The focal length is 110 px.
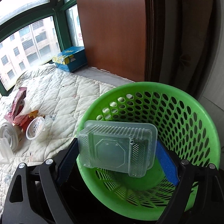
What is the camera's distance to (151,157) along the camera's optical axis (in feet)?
0.330

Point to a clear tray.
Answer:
(116, 146)

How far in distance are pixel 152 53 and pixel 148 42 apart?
34 mm

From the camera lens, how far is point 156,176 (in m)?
0.282

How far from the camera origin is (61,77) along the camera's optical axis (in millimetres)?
443

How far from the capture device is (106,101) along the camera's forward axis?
0.226 m

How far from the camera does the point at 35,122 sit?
9.30 inches

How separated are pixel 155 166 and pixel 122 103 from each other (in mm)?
243

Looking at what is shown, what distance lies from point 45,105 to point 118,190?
13.24 inches

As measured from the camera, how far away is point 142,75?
0.301 meters

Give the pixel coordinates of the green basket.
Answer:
(208, 120)

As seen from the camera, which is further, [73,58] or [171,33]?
[73,58]

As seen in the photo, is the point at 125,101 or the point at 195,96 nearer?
the point at 125,101

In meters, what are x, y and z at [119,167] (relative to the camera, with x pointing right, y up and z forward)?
(0.008, -0.058, 0.102)

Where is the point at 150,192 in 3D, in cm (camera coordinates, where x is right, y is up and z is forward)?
(9.9, -21.2, 21.0)

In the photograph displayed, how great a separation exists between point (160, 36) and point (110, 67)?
21.5cm

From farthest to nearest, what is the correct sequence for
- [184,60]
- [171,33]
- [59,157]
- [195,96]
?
1. [195,96]
2. [184,60]
3. [171,33]
4. [59,157]

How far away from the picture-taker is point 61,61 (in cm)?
42.9

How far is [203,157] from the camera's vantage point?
141 mm
